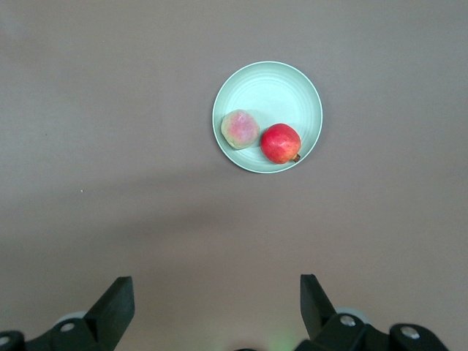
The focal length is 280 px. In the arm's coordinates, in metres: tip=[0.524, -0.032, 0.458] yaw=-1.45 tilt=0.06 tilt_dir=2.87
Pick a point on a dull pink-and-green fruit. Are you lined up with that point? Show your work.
Dull pink-and-green fruit: at (239, 127)
Going straight down, the gripper lands at: (233, 168)
Offset right in the image ≈ 0.014 m
Offset up in the image ≈ 0.088 m
Image right, in the arm's axes = (cos(yaw), sin(yaw)) = (cos(-1.45), sin(-1.45)) = (0.121, -0.993)
Image up, in the arm's axes = (-sin(yaw), cos(yaw)) = (0.993, 0.121)
Move = offset right · image right + offset up · image up = 0.014 · (0.121, -0.993) + 0.088 · (0.993, 0.121) = (0.089, -0.003) m
Goal = tip + move = (0.524, -0.032) + (0.089, -0.003) = (0.613, -0.035) m
Distance to move = √(0.089² + (-0.003)²) = 0.089 m
Lined up (within 0.02 m)? 0.089 ≥ 0.02, so no
